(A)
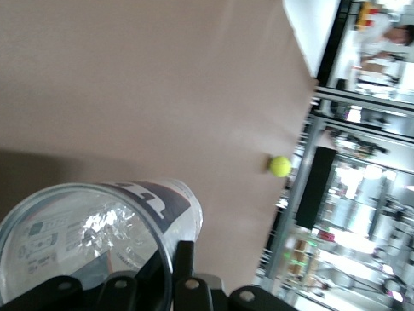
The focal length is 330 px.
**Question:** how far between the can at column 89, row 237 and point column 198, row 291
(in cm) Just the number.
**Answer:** 12

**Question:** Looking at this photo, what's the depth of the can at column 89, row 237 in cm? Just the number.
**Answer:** 21

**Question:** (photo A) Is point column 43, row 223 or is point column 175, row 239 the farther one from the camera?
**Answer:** point column 43, row 223

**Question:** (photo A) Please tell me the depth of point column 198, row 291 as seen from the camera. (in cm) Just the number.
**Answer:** 12

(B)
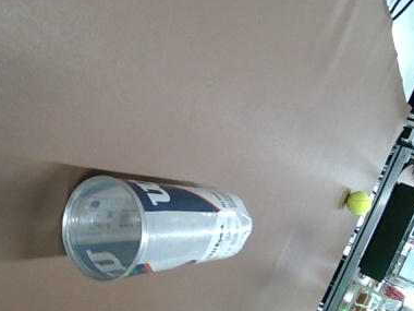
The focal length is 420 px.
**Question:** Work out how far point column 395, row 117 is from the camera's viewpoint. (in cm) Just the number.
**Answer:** 139

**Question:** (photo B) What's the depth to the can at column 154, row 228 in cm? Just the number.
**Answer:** 31

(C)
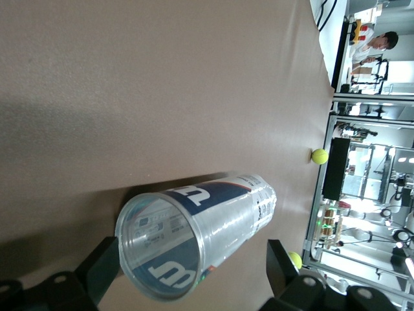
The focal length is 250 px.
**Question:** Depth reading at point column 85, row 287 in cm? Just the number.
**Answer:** 11

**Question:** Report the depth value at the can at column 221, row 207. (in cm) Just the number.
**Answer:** 21

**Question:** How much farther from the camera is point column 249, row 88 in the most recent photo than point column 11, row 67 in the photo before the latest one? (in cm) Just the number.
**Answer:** 13

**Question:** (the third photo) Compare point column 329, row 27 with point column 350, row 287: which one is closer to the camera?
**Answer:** point column 350, row 287

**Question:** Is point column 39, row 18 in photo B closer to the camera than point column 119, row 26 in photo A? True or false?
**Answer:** True

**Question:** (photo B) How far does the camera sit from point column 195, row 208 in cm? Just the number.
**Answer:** 36

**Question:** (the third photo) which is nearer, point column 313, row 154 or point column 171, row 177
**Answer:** point column 171, row 177

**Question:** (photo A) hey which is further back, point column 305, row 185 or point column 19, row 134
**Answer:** point column 305, row 185

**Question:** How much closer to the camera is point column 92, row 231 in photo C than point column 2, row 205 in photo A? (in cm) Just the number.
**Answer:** 10

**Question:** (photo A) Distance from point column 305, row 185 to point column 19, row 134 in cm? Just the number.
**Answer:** 190

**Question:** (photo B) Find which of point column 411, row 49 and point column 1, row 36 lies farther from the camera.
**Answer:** point column 411, row 49

